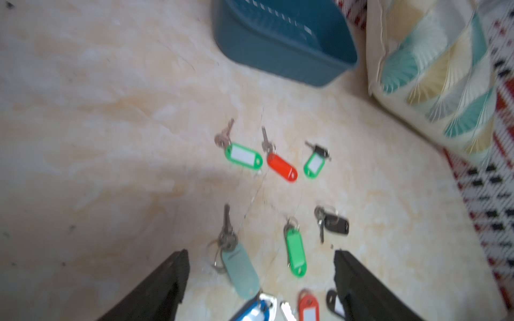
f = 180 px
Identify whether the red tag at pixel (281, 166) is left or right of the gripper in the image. right
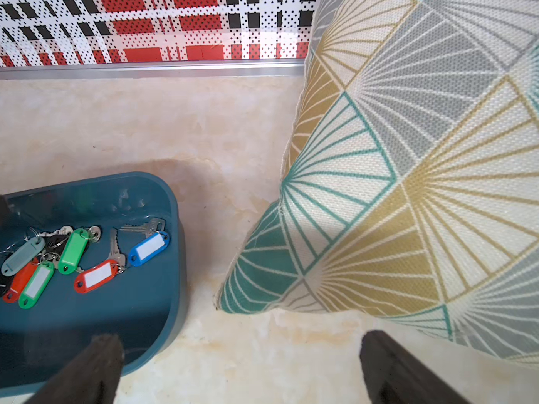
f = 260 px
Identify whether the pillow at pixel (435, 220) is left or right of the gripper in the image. right
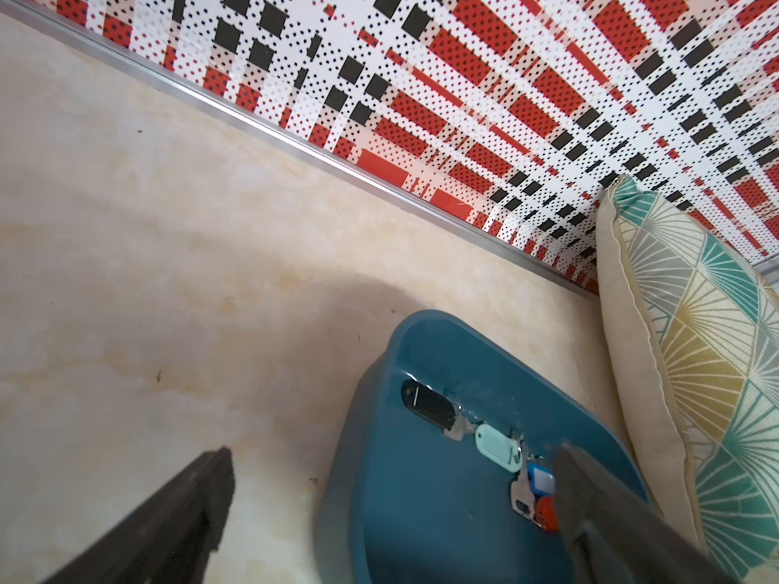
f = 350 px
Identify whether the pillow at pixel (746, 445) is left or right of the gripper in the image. right
